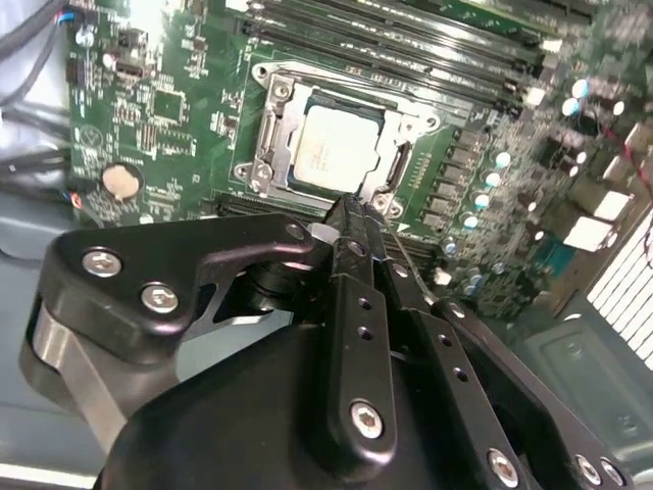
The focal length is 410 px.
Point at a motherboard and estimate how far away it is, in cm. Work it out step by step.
Location: (480, 119)
Edges: (72, 159), (636, 159)
Span in pixels = 636 - 72 = 564 px
Real span ≈ 31.2 cm
Distance = focal length * real span / span in pixels = 410 * 31.2 / 564 = 22.7 cm
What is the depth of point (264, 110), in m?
0.21
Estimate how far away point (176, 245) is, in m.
0.08
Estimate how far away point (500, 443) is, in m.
0.07
